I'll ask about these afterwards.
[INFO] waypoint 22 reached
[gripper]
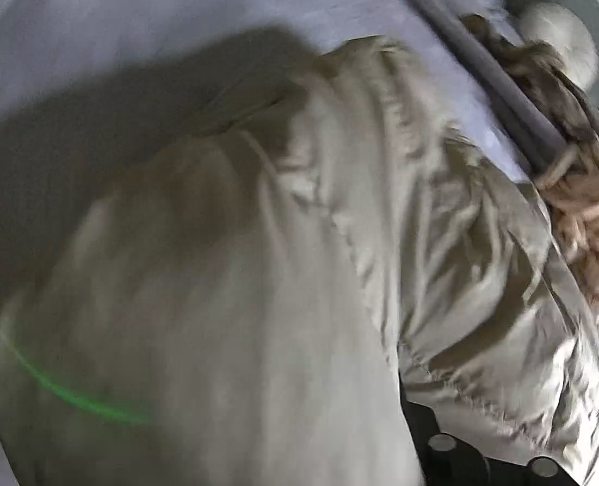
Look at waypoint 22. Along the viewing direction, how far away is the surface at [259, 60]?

16.2 centimetres

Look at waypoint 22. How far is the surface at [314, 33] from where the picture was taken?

19.4 centimetres

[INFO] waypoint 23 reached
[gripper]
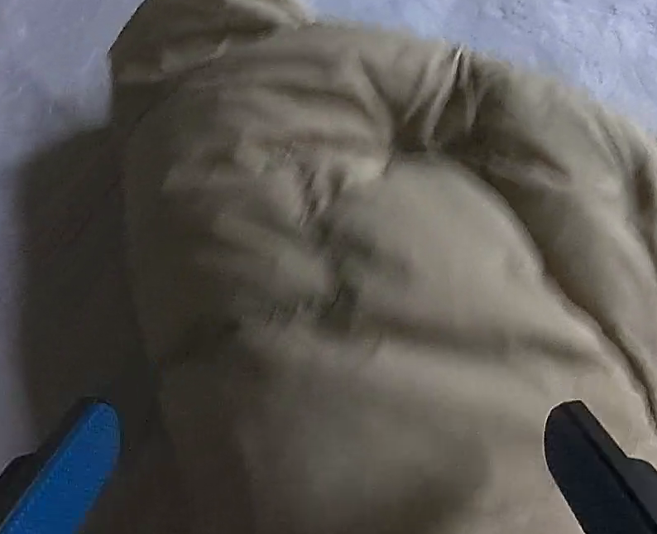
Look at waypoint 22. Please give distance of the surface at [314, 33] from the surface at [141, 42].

11.6 centimetres

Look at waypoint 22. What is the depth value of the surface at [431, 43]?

32.9 centimetres

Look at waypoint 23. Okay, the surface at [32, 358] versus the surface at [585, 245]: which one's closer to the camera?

the surface at [585, 245]

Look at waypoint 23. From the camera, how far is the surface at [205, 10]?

19.3 centimetres

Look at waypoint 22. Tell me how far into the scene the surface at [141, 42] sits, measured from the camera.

12.5 centimetres

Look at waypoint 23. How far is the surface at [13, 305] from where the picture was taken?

21.2 centimetres

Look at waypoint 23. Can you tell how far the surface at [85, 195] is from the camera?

24.0 centimetres

